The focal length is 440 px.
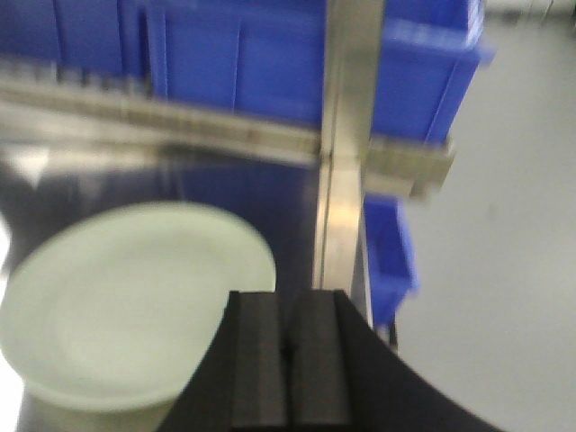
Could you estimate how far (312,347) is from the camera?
9.5 centimetres

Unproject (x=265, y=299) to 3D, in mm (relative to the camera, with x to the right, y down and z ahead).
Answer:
(-5, 24, 108)

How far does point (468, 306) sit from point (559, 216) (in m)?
0.74

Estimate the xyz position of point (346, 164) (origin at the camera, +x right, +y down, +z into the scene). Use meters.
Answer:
(0.081, -0.051, 0.615)

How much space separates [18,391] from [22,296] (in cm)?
7.5

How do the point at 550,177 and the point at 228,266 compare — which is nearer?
the point at 228,266

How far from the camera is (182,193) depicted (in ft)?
1.73

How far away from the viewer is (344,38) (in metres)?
0.53

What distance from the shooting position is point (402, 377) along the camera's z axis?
8.0 cm

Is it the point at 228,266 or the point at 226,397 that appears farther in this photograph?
the point at 228,266

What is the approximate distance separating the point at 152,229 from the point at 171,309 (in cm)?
10.5

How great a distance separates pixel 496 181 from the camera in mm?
2087

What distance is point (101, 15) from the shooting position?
0.67m

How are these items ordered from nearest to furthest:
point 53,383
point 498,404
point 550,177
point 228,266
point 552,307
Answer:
point 53,383, point 228,266, point 498,404, point 552,307, point 550,177

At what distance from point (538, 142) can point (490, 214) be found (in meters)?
0.82

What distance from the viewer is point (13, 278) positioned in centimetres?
36.2

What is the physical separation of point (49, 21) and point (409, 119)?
560mm

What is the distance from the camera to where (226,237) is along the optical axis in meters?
0.43

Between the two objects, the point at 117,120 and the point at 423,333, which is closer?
the point at 117,120

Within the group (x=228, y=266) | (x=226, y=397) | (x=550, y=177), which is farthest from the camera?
(x=550, y=177)

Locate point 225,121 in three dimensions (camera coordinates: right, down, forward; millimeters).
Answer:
(-86, -112, 620)

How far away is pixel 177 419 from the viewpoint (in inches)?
2.87

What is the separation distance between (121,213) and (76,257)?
60 mm
